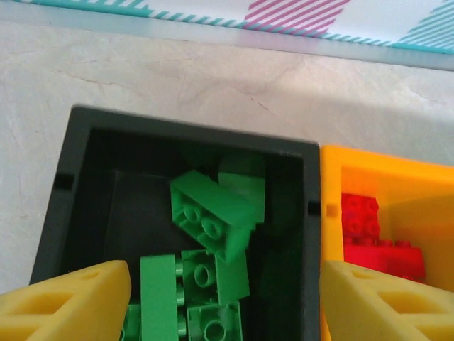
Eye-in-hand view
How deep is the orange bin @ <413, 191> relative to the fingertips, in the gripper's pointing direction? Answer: 9.0 centimeters
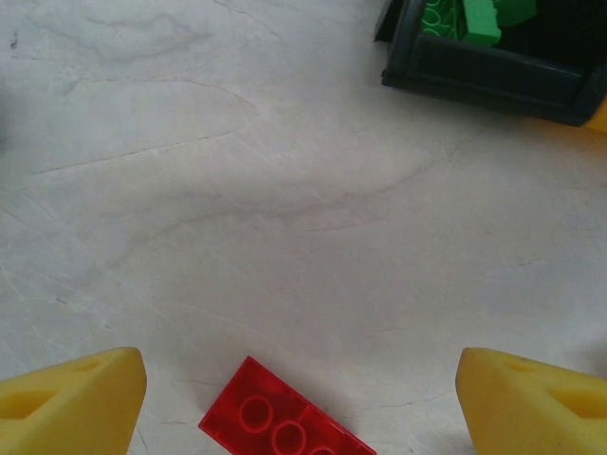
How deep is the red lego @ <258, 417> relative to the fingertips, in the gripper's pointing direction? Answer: 3.0 centimeters
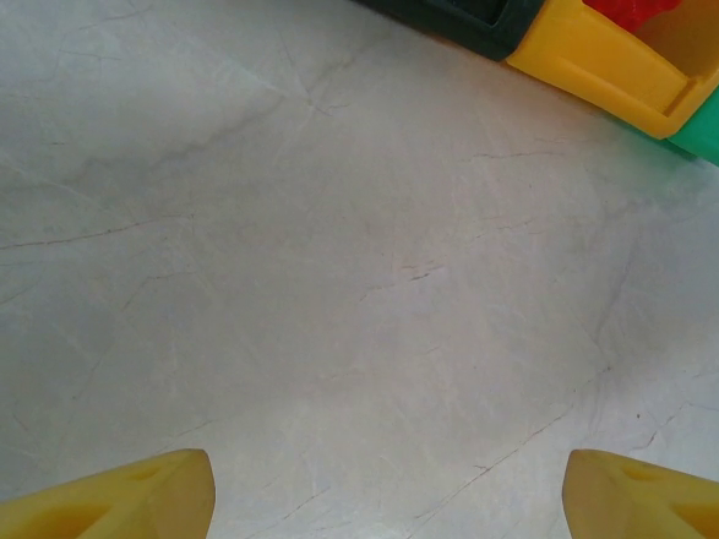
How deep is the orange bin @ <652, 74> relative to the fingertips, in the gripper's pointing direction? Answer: 16.5 centimeters
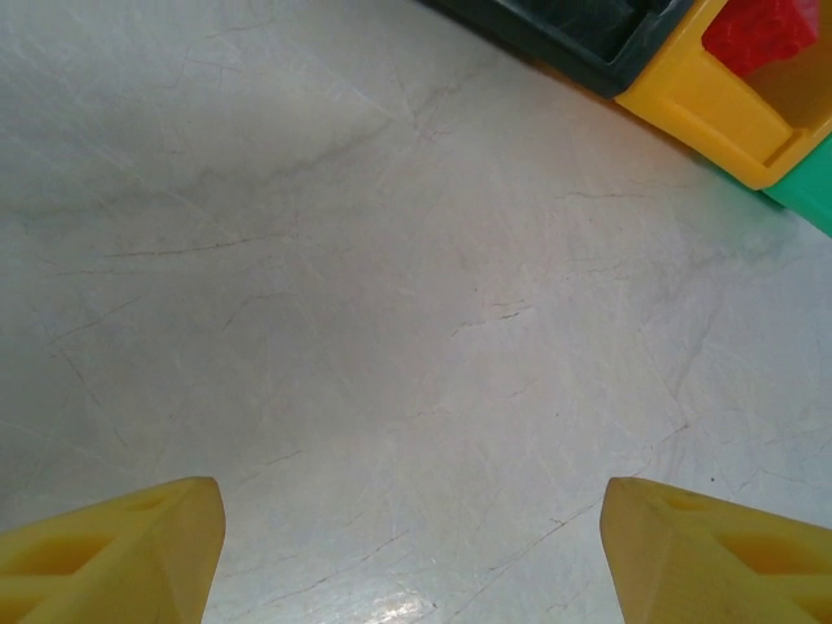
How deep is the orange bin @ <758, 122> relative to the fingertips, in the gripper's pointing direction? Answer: 16.0 centimeters
